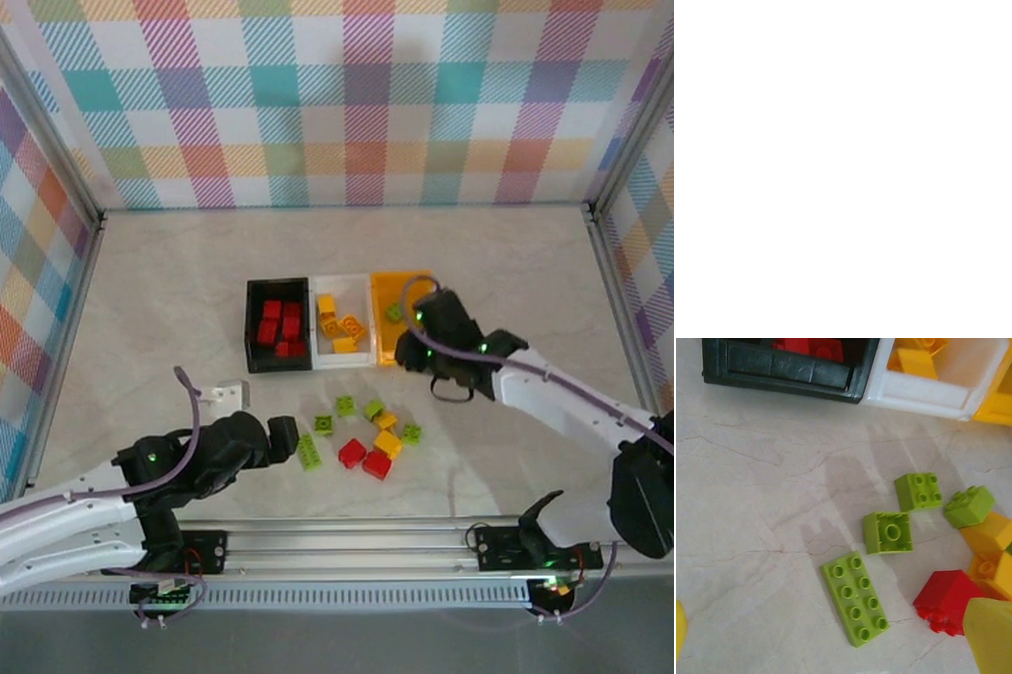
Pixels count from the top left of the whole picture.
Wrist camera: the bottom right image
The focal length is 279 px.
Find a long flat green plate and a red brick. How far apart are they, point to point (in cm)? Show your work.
Long flat green plate: at (854, 596), depth ≈ 20.4 cm
Red brick: at (947, 601), depth ≈ 20.7 cm
Gap in the image plane ≈ 6.9 cm
Depth gap = 20.7 − 20.4 = 0.3 cm
Distance = √(gap in the image plane² + depth gap²) = √(6.9² + 0.3²) = 6.9 cm
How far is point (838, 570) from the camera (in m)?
0.20
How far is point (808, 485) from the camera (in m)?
0.22
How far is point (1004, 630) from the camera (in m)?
0.07
